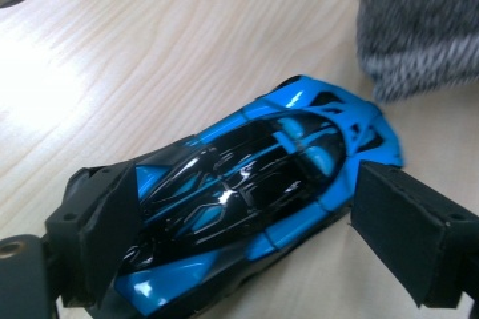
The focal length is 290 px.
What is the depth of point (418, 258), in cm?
6.4
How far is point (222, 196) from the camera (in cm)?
10.6
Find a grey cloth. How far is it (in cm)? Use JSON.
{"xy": [429, 39], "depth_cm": 12.0}
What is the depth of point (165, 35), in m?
0.204
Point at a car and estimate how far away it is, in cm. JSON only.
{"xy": [245, 186], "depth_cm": 10.6}
